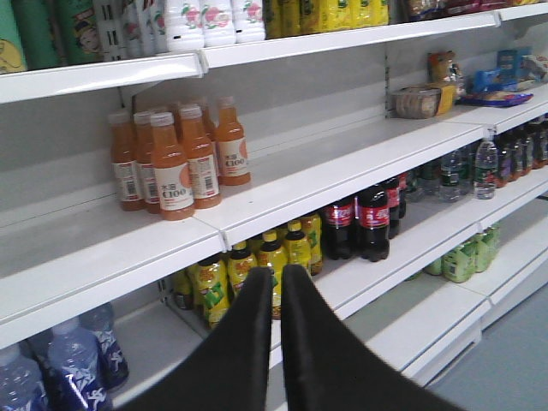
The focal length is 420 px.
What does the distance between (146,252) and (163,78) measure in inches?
10.89

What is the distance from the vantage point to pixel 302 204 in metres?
0.831

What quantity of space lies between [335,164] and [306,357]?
0.961 metres

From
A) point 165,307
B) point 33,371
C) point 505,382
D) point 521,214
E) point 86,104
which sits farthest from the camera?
point 521,214

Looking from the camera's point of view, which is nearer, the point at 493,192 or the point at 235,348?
the point at 235,348

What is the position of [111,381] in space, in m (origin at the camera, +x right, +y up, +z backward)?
(-0.293, -0.346, -0.784)

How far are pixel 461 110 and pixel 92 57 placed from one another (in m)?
1.184

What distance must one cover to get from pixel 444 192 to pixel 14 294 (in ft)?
4.295

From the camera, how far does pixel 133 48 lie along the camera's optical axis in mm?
841

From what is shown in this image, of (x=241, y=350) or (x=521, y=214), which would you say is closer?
(x=241, y=350)

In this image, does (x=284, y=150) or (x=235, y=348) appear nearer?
(x=235, y=348)

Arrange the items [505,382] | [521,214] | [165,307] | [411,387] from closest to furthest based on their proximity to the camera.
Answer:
[411,387]
[165,307]
[505,382]
[521,214]

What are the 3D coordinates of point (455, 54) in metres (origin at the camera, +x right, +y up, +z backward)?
(0.713, 0.536, -1.657)

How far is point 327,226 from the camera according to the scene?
1.134m

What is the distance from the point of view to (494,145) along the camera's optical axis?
1505mm

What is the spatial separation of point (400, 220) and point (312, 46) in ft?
2.579

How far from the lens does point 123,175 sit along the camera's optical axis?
843 mm

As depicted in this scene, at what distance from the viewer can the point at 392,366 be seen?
1.145 m

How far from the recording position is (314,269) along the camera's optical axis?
42.84 inches

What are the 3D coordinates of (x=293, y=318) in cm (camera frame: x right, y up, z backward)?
(0.4, -2.6, -8.9)

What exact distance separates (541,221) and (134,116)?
1.749 m

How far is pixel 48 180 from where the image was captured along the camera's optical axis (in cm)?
84.8

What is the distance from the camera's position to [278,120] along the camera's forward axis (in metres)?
1.179
